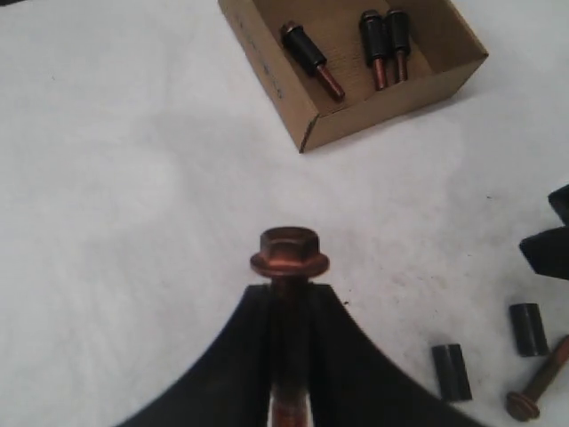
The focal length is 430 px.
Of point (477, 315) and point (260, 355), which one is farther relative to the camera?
point (477, 315)

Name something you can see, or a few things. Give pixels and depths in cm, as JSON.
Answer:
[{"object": "copper bolt", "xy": [289, 254], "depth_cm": 10.1}, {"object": "box", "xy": [268, 67], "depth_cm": 32.7}]

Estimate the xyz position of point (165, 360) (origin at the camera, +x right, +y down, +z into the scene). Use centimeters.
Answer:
(-7.0, 10.1, 27.3)

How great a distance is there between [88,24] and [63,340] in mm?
242

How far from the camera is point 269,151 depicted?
0.336 meters

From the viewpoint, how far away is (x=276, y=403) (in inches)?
4.07

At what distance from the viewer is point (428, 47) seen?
14.78 inches

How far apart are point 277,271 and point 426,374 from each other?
0.786 ft

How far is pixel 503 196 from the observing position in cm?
35.2

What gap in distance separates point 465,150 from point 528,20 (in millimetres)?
170

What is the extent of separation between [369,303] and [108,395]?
0.575 ft

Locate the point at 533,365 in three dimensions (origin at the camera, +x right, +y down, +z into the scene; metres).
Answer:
(0.178, 0.117, 0.306)

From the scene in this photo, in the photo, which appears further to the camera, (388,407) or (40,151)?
(40,151)

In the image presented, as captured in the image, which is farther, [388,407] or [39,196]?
[39,196]

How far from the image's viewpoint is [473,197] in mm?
348

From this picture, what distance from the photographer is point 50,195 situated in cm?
29.9

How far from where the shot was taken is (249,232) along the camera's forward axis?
1.018 ft

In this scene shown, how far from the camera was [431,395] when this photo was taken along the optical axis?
0.069 metres
